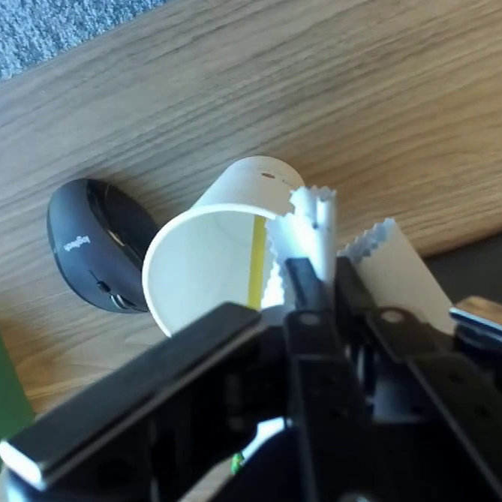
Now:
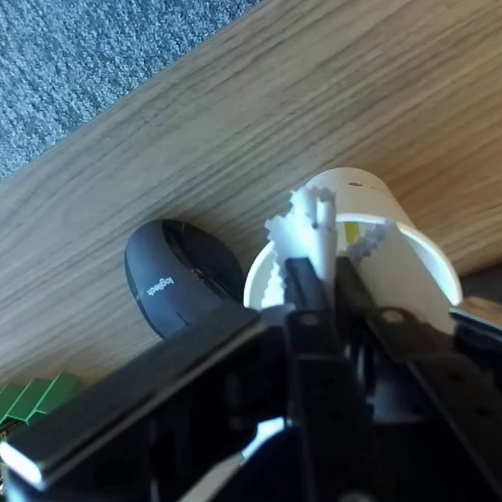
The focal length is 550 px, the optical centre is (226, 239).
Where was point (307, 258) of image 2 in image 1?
moved
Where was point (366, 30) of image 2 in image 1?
[302, 29]
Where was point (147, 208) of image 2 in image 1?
[75, 166]
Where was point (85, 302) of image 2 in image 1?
[5, 247]
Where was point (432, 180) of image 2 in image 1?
[344, 181]
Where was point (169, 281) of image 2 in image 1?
[85, 239]
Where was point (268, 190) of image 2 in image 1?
[193, 166]
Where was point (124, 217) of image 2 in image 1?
[52, 171]
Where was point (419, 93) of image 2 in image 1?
[343, 98]
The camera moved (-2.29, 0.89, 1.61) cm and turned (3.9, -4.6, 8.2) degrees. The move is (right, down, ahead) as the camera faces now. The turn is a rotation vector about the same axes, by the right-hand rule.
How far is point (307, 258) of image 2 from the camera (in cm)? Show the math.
In image 1: it moved, so can't triangulate
Depth by eye ≈ 16.6 cm
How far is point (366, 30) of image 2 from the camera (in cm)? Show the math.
In image 1: (302, 29)
Lens distortion: small
With the camera's turn undone = (302, 29) rotated by (-3.9, 4.6, -8.2) degrees = (317, 57)
Shift in x = 317 - 366 = -49 px
Pixels from centre = 317 - 226 = 91 px
Depth = (focal length · move right - pixels from centre · move ahead) / shift = (550 · (-2.29) - 91 · 1.61) / (-49) = (-1259.5 - 146.51) / (-49) = -1406.01 / (-49) = 28.7 cm
